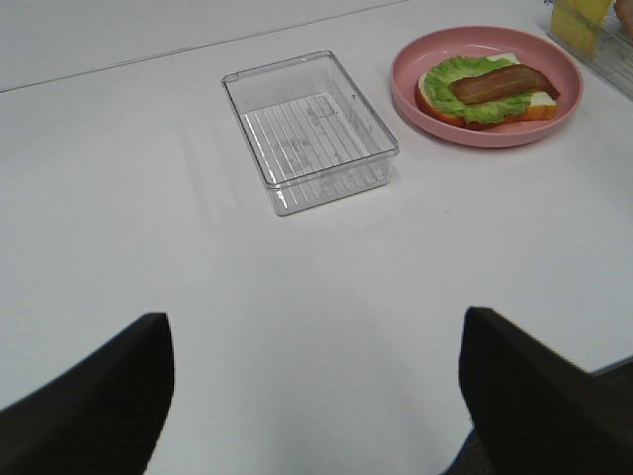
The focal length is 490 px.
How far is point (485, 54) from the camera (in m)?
0.62
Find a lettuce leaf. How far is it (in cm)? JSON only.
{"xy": [456, 68], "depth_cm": 57.0}
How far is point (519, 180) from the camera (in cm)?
48.9
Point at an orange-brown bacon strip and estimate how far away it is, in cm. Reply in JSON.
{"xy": [512, 79], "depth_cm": 53.6}
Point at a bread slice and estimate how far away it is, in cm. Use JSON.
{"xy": [541, 109], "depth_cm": 52.5}
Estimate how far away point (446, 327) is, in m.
0.39
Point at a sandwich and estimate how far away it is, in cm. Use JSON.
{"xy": [469, 93], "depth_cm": 53.2}
